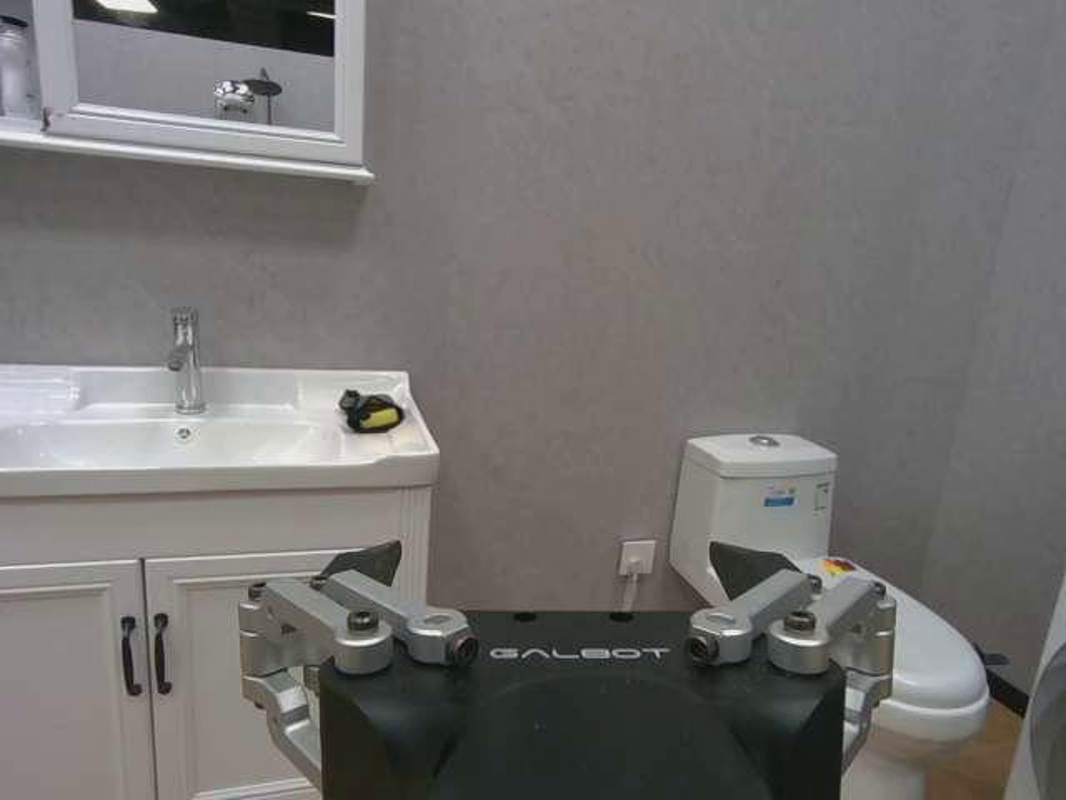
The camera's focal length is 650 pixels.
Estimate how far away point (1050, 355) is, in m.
1.65
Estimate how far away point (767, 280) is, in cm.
157.0
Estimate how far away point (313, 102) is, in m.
1.13
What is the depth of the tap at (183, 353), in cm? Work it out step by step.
Real span ~ 19.3 cm
Edge pixels: (179, 309), (189, 413)
Span in pixels = sqrt((189 - 179)**2 + (413 - 309)**2) = 104 px
Depth = focal length * real span / span in pixels = 650 * 19.3 / 104 = 120.6 cm
